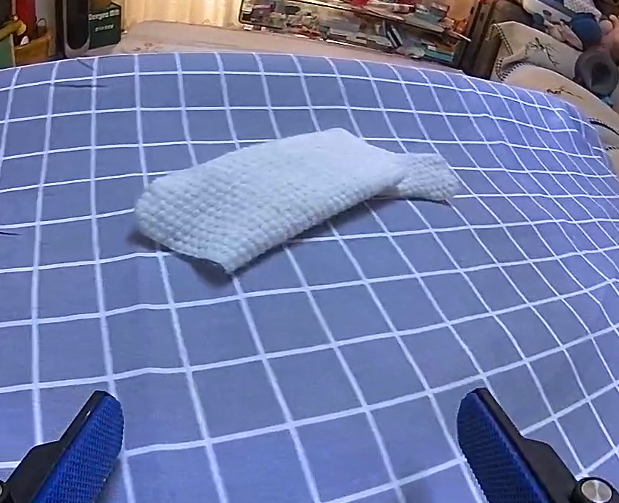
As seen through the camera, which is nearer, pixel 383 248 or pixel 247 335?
pixel 247 335

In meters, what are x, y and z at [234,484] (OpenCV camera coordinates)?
(-0.021, 0.066, 0.115)

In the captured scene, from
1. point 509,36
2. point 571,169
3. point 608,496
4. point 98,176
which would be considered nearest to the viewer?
point 608,496

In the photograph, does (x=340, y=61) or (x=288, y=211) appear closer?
(x=288, y=211)

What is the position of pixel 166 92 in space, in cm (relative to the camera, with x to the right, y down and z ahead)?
(-8.3, -9.5, 24.7)

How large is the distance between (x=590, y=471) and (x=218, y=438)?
14.3 centimetres

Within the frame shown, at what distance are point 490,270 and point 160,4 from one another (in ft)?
8.744

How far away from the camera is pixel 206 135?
239mm

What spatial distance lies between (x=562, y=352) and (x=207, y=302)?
15.7 centimetres

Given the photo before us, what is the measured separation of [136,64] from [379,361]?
224 millimetres

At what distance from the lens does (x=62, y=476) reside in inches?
2.88

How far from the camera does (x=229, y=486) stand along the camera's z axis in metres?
0.115

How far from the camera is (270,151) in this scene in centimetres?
20.4

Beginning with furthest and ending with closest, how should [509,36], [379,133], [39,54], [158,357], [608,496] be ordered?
[509,36], [39,54], [379,133], [158,357], [608,496]

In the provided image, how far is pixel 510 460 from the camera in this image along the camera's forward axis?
0.264 feet

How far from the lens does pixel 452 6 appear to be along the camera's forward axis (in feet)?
7.809

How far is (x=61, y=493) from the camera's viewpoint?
71 millimetres

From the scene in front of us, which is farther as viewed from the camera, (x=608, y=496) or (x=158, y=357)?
(x=158, y=357)

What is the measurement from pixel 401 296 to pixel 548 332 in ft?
0.248

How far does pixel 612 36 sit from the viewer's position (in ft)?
5.858

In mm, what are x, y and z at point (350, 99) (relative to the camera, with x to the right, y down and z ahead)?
(28, -100, 286)

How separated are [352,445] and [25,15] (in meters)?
2.216

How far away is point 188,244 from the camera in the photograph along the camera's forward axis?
17.5 cm
